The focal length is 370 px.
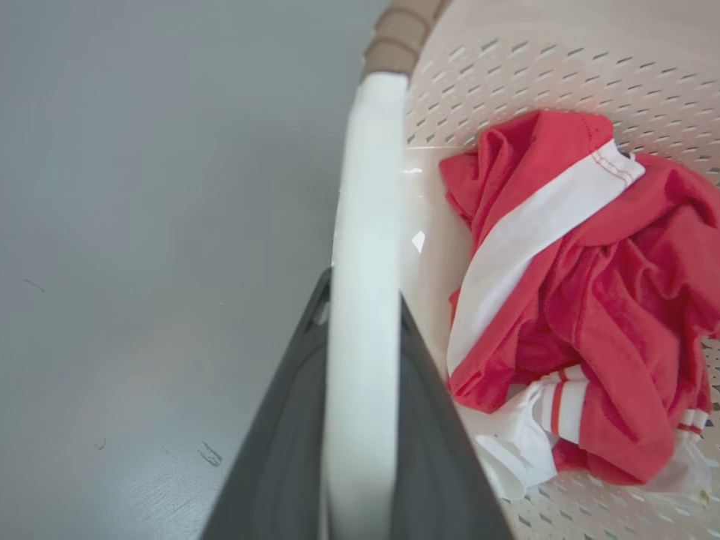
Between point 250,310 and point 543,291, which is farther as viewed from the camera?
point 250,310

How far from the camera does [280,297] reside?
27.4cm

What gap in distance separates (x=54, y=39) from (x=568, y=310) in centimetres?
43.3

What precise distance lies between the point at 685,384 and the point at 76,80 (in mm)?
470

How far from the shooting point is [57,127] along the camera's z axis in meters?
0.280

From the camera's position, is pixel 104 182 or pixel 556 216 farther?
pixel 104 182

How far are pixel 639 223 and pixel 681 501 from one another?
5.47 inches

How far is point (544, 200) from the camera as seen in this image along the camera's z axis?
0.170 metres

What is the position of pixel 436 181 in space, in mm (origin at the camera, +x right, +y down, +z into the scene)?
(41, -48, 199)

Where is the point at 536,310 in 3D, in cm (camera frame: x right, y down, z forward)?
(8.3, 1.9, 17.6)

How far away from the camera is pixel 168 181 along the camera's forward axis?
29.5cm

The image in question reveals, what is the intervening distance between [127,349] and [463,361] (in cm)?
24.9

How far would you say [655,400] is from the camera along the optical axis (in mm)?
164

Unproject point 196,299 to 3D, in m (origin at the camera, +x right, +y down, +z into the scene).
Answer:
(-0.125, 0.023, 0.276)

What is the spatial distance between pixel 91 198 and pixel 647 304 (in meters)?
0.381

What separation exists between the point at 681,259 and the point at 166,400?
313mm

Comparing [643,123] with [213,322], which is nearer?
[643,123]

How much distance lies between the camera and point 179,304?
282 millimetres

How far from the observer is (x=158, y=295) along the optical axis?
0.936ft

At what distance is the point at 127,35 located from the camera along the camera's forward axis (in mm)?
304

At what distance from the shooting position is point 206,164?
0.293m
